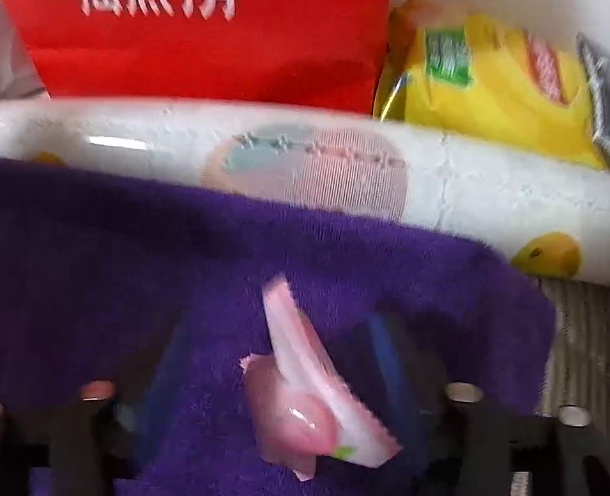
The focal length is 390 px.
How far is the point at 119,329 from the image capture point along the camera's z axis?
0.151 metres

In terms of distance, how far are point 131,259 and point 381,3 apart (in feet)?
0.501

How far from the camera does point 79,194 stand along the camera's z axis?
15.8cm

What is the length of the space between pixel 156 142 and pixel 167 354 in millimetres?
103

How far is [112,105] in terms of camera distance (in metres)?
0.165

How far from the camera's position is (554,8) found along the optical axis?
8.20 inches

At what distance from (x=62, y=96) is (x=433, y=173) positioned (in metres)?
0.234

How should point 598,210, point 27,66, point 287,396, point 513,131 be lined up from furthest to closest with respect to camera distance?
1. point 27,66
2. point 513,131
3. point 598,210
4. point 287,396

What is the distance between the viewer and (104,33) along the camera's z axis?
0.167 m

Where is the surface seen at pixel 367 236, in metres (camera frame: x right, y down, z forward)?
(0.023, -0.004, 0.146)

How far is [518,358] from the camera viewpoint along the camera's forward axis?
127mm

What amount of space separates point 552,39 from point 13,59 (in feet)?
1.339

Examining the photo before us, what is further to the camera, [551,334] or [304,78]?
[304,78]

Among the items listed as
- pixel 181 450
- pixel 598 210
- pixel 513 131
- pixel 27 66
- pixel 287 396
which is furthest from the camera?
pixel 27 66

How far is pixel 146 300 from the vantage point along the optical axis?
0.157 m

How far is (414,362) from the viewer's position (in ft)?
0.289

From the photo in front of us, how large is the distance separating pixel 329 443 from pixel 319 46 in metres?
0.152

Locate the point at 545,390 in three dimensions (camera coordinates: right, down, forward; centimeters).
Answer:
(11.3, 6.8, 15.1)

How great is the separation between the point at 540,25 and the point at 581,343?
0.733 feet

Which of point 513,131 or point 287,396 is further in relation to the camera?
point 513,131

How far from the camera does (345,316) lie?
0.502ft

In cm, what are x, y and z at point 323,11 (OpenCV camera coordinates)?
(0.9, -9.6, 14.0)

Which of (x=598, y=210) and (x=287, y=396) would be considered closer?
(x=287, y=396)
